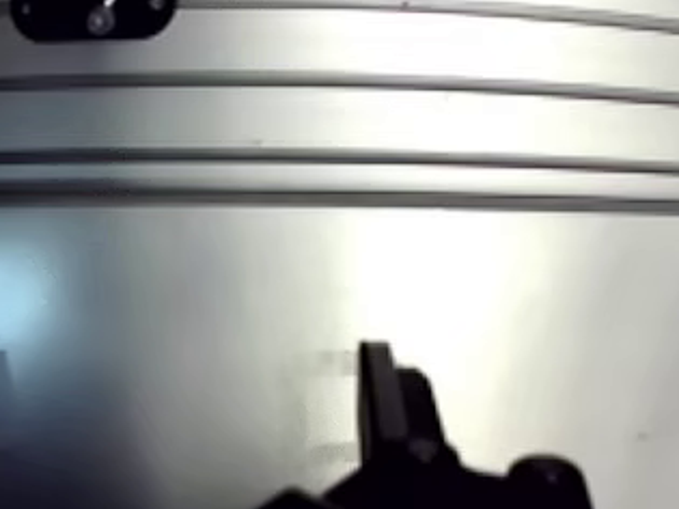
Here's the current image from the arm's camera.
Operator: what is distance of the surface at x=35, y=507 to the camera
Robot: About 61.8 centimetres
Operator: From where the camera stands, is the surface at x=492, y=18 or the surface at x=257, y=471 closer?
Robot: The surface at x=492, y=18
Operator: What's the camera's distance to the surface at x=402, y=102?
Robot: About 51.9 centimetres
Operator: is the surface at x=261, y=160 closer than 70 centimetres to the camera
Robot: Yes
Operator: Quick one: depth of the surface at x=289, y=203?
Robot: About 53.2 centimetres
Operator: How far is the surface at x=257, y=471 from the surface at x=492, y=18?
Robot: About 37.0 centimetres
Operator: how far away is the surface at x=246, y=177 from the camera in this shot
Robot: About 53.4 centimetres
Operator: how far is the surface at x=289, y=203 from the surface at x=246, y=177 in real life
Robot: About 3.3 centimetres
